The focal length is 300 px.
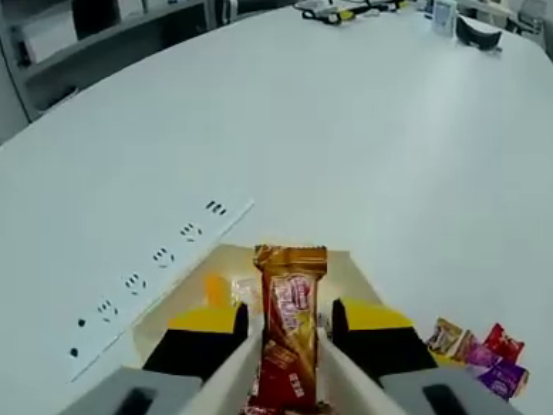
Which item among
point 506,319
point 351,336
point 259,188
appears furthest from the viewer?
point 259,188

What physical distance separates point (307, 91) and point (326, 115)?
0.300 feet

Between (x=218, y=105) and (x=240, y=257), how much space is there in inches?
12.88

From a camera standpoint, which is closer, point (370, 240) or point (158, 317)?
point (158, 317)

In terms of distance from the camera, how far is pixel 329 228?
0.313 m

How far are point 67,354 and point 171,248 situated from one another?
0.167 metres

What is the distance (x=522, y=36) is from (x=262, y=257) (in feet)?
15.169

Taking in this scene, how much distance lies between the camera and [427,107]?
1.540 feet

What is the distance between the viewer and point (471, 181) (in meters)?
0.342

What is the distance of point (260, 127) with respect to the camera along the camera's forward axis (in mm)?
445

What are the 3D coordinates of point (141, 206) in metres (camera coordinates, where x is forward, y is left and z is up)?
(0.345, 0.167, -0.003)

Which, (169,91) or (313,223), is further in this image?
(169,91)

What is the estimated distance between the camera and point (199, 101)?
0.514 metres

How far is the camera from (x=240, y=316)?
10.3 cm

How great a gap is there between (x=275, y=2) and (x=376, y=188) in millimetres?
2376

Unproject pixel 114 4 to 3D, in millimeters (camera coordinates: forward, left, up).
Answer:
(1553, 1198, 1400)

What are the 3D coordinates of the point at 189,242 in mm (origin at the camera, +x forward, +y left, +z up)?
(309, 92, -38)

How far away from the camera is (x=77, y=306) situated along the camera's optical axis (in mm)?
253

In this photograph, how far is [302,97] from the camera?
1.649 feet

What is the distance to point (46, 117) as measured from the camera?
0.550m

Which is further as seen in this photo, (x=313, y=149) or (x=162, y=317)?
(x=313, y=149)

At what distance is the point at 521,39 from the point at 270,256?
170.4cm

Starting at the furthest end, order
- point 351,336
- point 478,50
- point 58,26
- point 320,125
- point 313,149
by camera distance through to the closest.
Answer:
point 58,26
point 478,50
point 320,125
point 313,149
point 351,336
